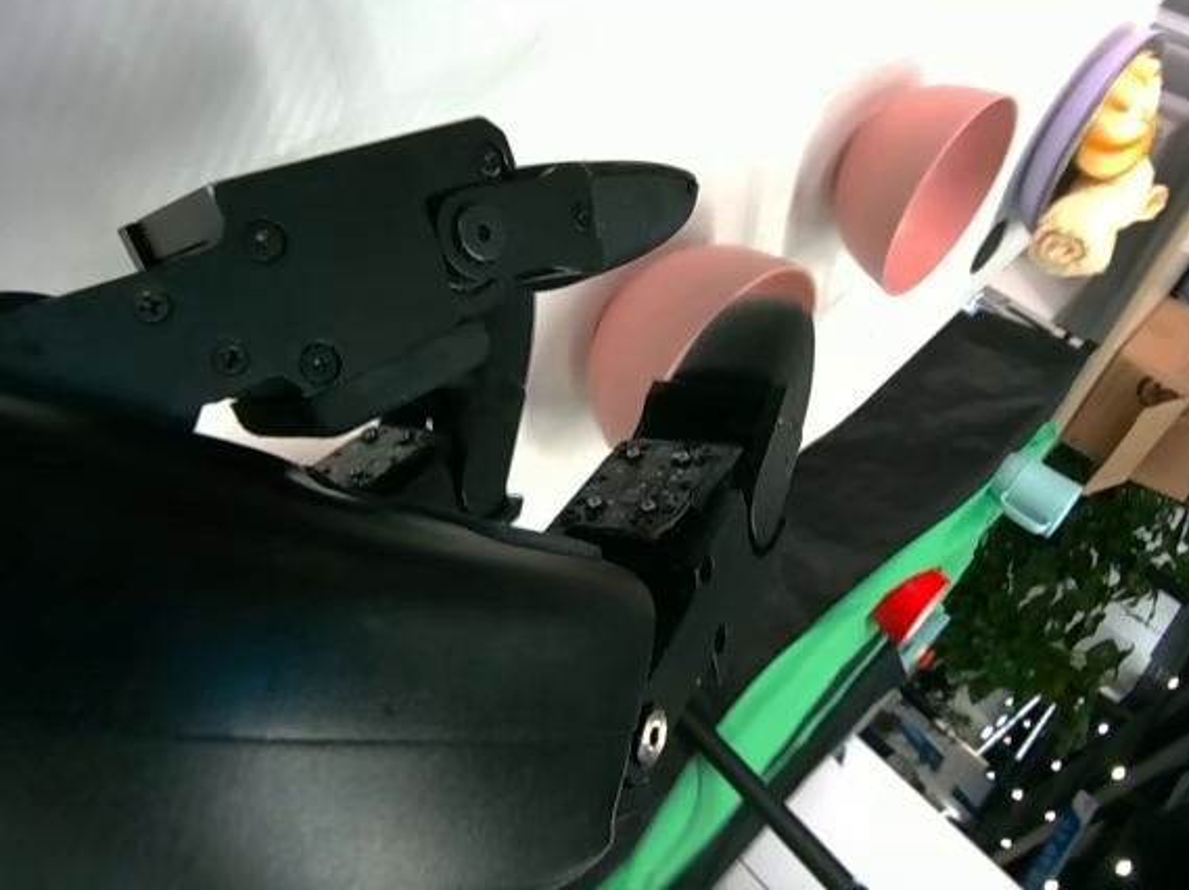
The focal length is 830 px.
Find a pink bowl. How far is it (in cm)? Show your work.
Pixel: (922, 164)
Edges: (861, 264), (965, 87)
Apparent span = √((965 − 861)² + (264 − 87)²) = 205 px
Physical span ≈ 9.9 cm
Distance from the camera = focal length × physical span ÷ apparent span = 830 × 9.9 ÷ 205 = 40.1 cm
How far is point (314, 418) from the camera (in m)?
0.081
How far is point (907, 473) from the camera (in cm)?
99.0
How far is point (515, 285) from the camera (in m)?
0.094
